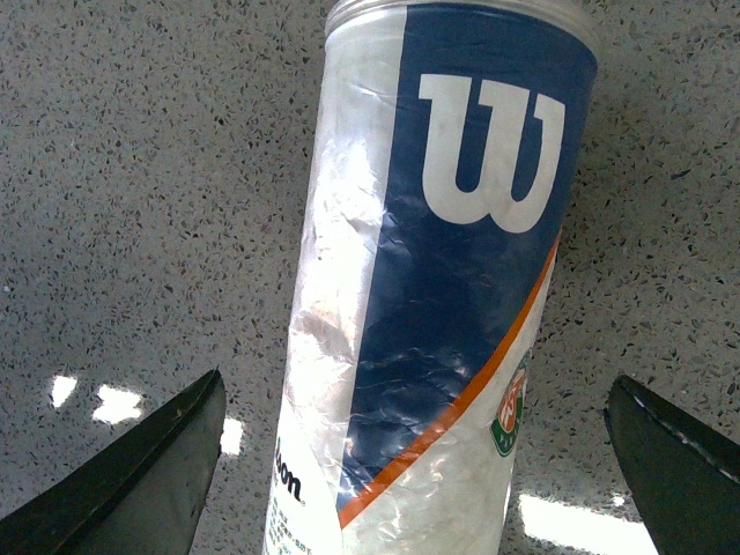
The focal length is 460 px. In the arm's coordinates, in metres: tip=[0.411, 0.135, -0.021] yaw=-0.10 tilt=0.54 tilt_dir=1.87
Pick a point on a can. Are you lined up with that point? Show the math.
Can: at (439, 290)
Going straight down, the gripper lands at: (407, 385)
Offset right in the picture ~ 0.006 m
Offset up in the picture ~ 0.021 m
Picture right, in the arm's axes = (cos(yaw), sin(yaw)) = (cos(-0.10), sin(-0.10)) = (0.995, -0.100)
Picture up, in the arm's axes = (-sin(yaw), cos(yaw)) = (0.100, 0.995)
Move = offset right * picture right + offset up * picture up = 0.006 * (0.995, -0.100) + 0.021 * (0.100, 0.995) = (0.008, 0.020) m
New position = tip + move = (0.411, 0.135) + (0.008, 0.020) = (0.419, 0.155) m
Length of the move = sqrt(0.008**2 + 0.020**2) = 0.022 m
Lined up (within 0.02 m)? 0.022 >= 0.02, so no
